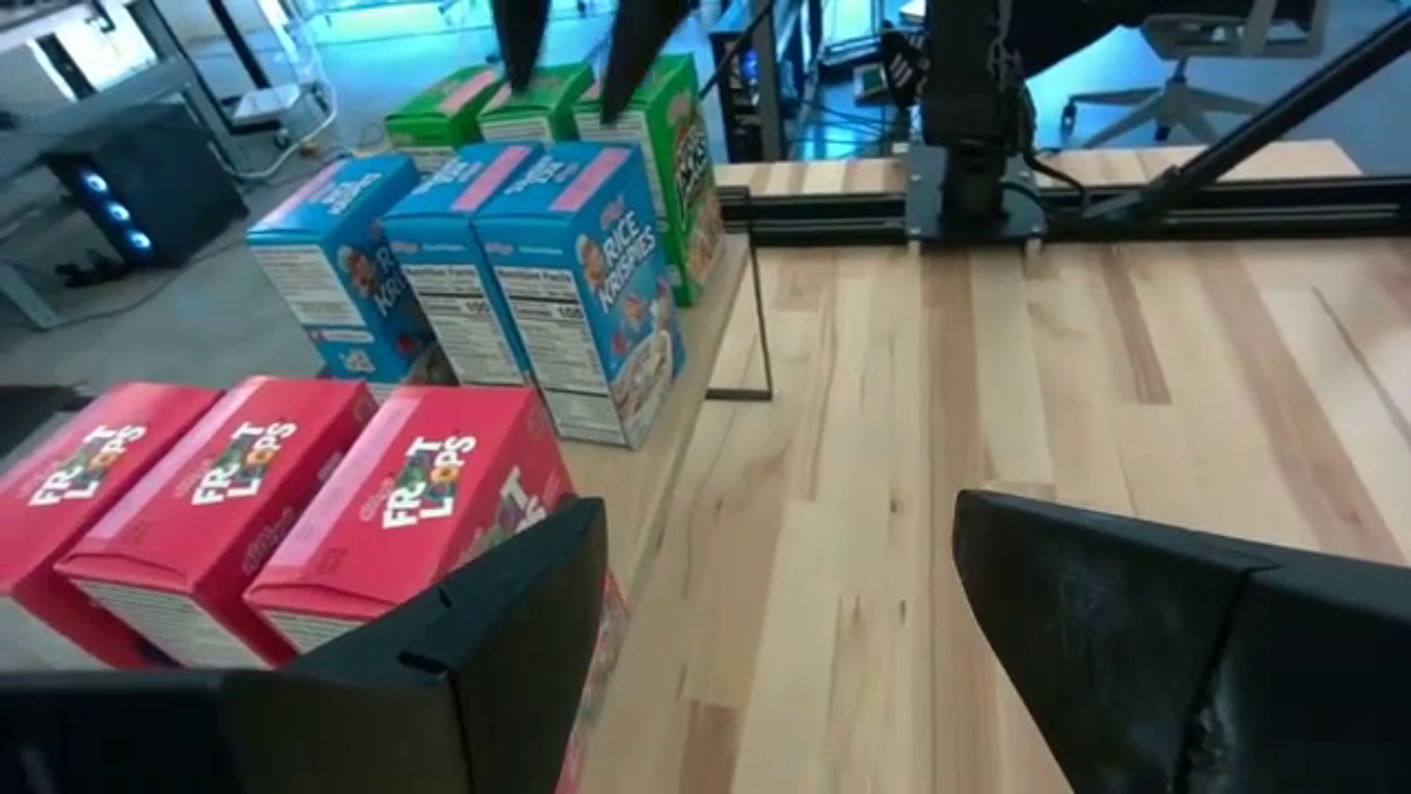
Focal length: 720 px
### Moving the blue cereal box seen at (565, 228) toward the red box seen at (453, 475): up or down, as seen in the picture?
down

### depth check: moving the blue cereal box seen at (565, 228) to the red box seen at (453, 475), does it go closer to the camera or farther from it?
closer

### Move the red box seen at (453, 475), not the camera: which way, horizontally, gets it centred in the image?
right

